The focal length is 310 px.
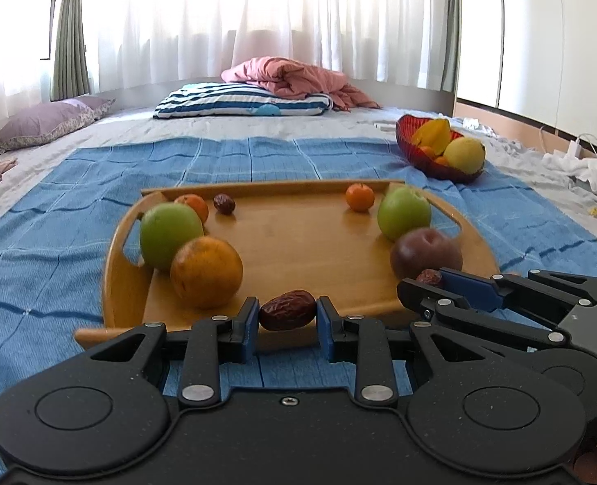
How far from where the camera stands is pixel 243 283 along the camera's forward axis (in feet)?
0.84

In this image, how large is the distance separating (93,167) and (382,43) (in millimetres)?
1692

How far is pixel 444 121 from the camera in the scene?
1.903ft

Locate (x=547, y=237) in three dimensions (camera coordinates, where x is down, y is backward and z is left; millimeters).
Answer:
(-2, -360, -390)

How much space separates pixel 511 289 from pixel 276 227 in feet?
0.80

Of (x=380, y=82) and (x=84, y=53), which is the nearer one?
(x=84, y=53)

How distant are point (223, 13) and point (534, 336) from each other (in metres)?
1.80

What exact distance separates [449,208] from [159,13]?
1732 millimetres

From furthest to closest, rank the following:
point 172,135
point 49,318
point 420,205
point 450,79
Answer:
point 450,79
point 172,135
point 420,205
point 49,318

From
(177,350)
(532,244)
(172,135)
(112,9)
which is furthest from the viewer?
(112,9)

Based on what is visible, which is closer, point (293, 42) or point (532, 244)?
point (532, 244)

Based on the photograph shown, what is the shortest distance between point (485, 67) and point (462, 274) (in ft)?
5.48

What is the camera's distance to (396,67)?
5.179 ft

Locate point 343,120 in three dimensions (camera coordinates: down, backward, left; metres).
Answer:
(-0.450, -1.064, -0.170)

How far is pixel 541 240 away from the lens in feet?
1.16

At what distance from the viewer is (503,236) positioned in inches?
13.86

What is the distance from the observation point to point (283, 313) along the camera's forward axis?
5.93 inches

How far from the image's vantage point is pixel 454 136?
0.65 m

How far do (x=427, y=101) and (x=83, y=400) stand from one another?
2.11 metres

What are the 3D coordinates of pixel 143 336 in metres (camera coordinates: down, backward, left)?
(0.030, -0.084, 0.049)

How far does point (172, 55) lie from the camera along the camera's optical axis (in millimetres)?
1339

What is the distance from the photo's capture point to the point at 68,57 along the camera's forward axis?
3.380ft

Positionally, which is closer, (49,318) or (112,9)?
(49,318)
